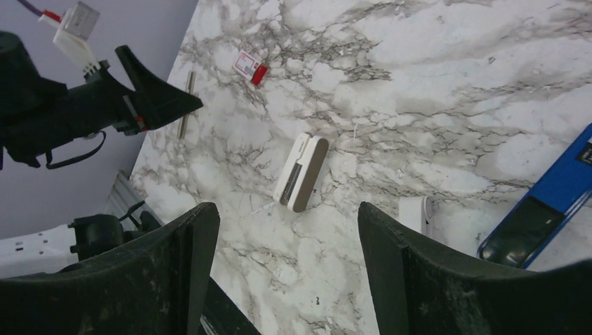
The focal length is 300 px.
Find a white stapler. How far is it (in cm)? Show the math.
Location: (297, 181)
Endpoints: (287, 206), (314, 136)
Size in pixels = sqrt((314 - 287)^2 + (206 - 136)^2) = 75 px
Physical size ≈ 9.6 cm
Distance from the camera = focal length * physical size / size in pixels = 300 * 9.6 / 75 = 38.4 cm
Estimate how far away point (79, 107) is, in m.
0.347
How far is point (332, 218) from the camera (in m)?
0.380
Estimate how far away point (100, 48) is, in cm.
64.7
